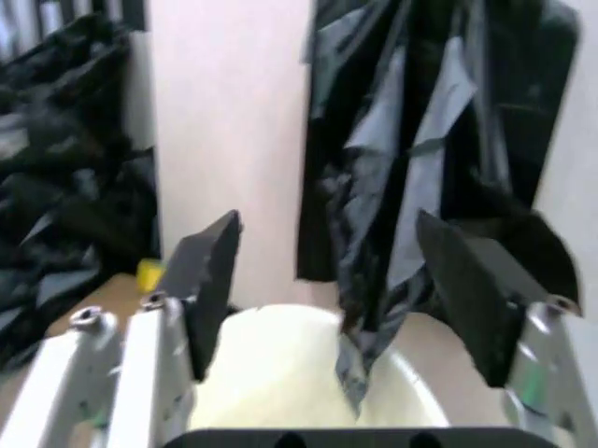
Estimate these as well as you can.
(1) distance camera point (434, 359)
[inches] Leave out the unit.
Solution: 19.3
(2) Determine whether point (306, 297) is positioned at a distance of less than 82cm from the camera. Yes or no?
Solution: yes
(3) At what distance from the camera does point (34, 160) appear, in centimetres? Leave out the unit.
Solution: 59.7
